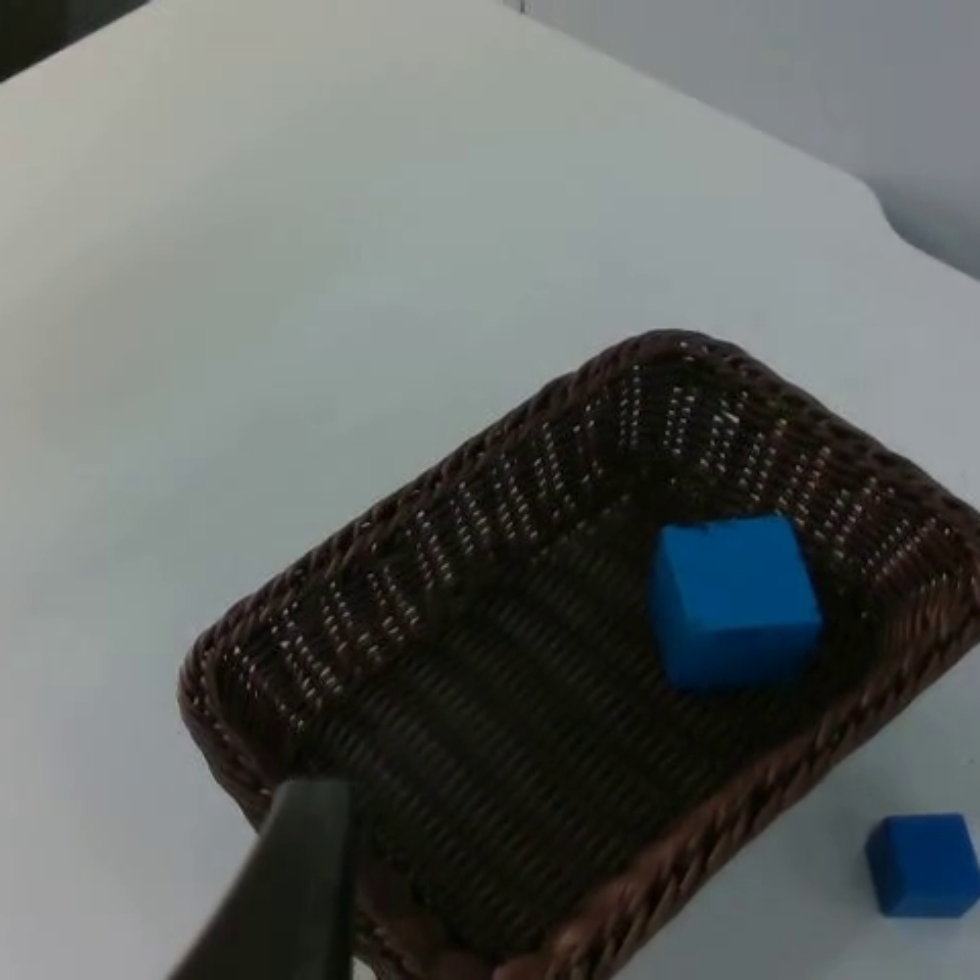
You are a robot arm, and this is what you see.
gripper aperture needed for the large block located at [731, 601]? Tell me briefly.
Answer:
That'd be about 64 mm.
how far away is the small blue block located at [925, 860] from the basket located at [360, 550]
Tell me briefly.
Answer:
Looks like 237 mm.
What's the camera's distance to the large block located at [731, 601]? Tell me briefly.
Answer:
Estimated at 478 mm.
